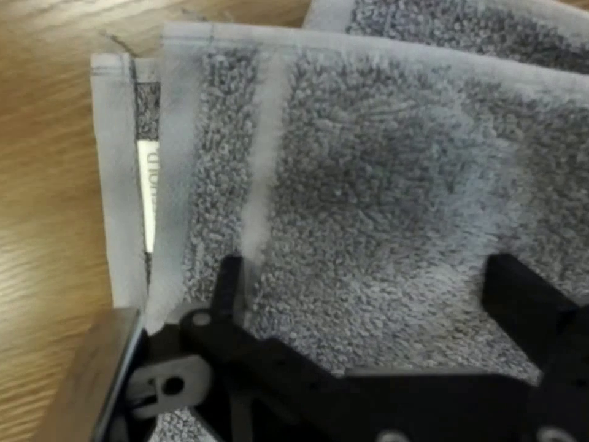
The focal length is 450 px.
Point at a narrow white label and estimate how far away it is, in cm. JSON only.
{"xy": [146, 190], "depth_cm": 15.3}
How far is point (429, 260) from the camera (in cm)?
16.0
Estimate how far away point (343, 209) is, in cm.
15.5
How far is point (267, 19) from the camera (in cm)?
14.2
